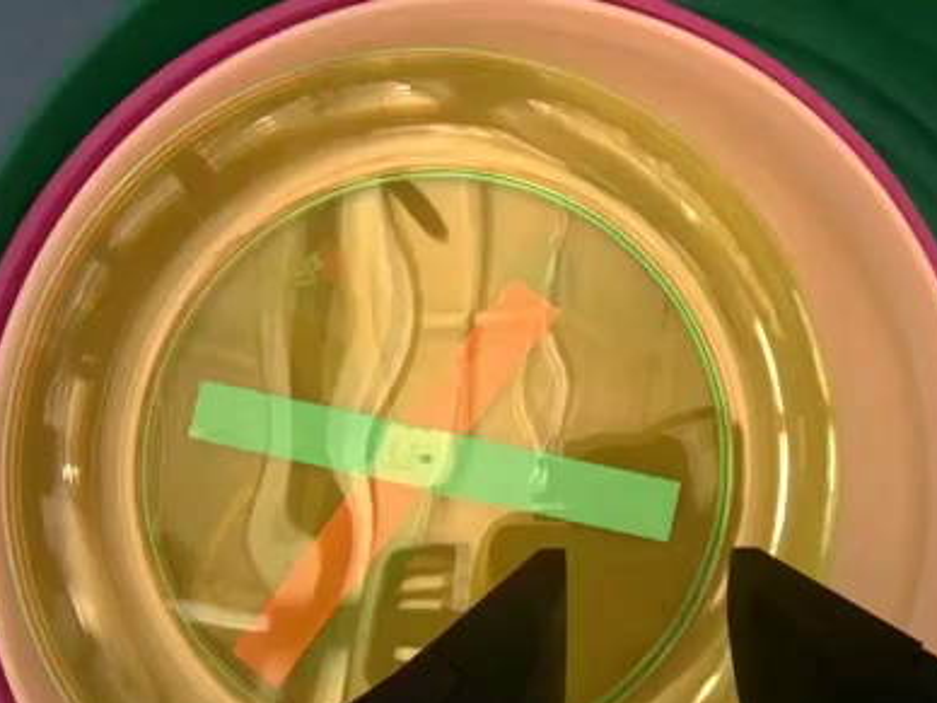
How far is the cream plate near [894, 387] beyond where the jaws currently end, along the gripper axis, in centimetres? Around 4.7 cm
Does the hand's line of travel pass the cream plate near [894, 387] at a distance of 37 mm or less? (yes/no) No
